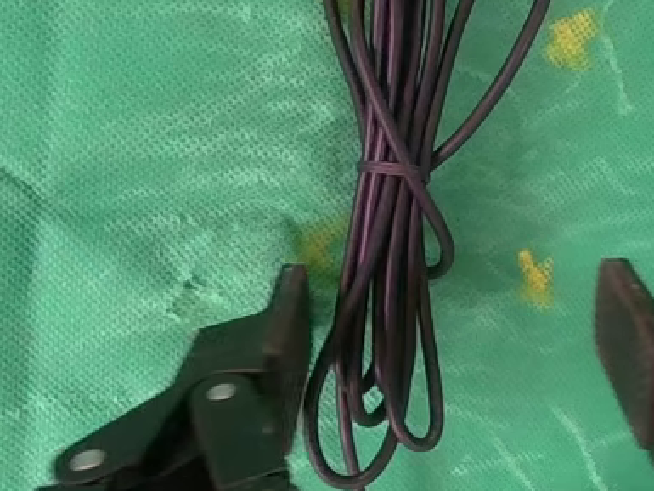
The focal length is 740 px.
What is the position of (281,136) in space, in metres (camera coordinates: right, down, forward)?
(-0.009, -0.023, 0.161)

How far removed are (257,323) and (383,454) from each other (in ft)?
0.16

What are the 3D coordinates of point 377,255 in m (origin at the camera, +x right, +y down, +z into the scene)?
(0.011, 0.002, 0.150)

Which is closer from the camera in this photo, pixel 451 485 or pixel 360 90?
pixel 360 90

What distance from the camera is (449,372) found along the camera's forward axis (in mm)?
177

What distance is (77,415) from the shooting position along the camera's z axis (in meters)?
0.16

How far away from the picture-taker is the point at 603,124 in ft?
0.57

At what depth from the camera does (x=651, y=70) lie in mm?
174

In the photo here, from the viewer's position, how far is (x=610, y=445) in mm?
189

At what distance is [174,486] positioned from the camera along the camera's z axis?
0.355 feet

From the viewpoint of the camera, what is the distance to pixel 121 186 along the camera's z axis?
157 millimetres

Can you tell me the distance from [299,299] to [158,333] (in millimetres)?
36

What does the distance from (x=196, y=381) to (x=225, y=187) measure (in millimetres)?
53

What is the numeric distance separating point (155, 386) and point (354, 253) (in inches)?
2.10

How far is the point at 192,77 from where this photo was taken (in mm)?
156

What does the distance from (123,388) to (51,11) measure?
0.254 feet

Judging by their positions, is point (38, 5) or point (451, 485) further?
point (451, 485)

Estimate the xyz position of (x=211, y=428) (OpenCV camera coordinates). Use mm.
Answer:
(-16, 26, 105)

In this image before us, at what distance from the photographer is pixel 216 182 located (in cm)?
16.0

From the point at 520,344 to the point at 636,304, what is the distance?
0.05m
